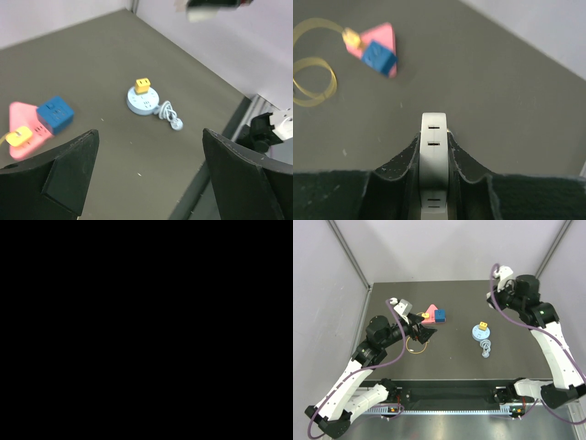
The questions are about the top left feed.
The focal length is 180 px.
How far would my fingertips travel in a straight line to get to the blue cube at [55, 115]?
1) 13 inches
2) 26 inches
1)
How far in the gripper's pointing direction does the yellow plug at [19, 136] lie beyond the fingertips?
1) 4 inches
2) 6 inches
1)
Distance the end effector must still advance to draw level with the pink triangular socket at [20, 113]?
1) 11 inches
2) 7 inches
2)
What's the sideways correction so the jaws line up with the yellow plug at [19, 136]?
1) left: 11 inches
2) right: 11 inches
1)
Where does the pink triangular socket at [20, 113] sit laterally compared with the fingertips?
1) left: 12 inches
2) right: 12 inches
1)
